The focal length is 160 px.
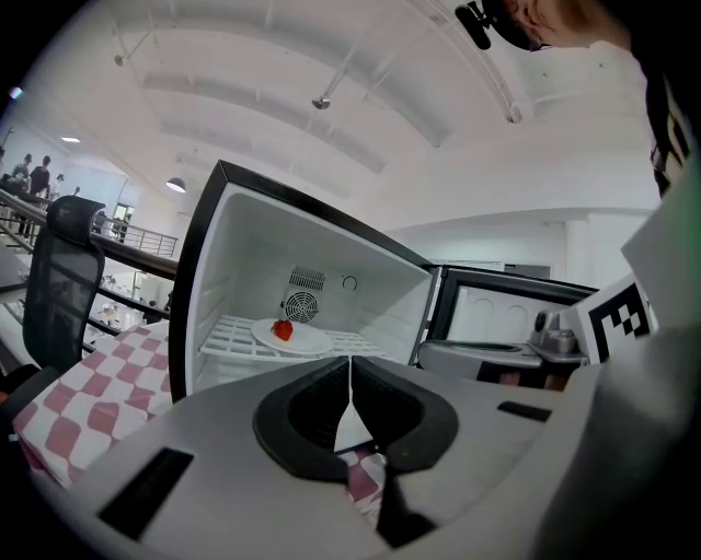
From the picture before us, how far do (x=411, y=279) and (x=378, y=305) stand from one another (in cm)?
11.6

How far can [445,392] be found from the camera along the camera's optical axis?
2.18 inches

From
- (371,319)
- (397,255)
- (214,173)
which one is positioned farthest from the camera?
(371,319)

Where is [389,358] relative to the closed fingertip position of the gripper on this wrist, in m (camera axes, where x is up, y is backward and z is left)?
(-0.121, -0.226, -0.078)

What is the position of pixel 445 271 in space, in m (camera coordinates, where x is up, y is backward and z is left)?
(0.014, -0.298, -0.186)

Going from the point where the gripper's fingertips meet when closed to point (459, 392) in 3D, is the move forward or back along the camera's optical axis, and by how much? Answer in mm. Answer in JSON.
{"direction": "back", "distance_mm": 56}

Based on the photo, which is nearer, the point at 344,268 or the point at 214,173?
the point at 214,173

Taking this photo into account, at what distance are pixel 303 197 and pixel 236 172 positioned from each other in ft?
0.26

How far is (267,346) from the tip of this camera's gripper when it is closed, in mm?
188

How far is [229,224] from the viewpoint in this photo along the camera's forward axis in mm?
172

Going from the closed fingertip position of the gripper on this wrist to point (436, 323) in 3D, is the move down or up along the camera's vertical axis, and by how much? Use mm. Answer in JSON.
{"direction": "down", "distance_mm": 31}

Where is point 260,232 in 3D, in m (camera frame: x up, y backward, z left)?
(0.087, -0.281, 0.168)

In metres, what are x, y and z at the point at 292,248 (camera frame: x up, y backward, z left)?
(0.068, -0.360, 0.130)

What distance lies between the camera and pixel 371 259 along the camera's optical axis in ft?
1.00

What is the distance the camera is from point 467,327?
252mm

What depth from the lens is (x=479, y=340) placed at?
0.765 feet

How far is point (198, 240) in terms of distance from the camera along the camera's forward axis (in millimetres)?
129

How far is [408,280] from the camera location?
0.36 m

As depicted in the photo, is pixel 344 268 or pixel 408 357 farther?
pixel 344 268

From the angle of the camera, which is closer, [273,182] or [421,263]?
[273,182]

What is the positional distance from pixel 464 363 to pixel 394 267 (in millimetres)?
230

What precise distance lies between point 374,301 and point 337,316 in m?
0.11

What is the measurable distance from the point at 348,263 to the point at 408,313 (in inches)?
6.94

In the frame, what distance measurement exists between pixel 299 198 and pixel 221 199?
8.4 centimetres

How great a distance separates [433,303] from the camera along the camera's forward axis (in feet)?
1.01

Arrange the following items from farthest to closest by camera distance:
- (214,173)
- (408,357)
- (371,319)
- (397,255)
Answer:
(371,319) > (408,357) > (397,255) > (214,173)

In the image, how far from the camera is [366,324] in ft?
1.46
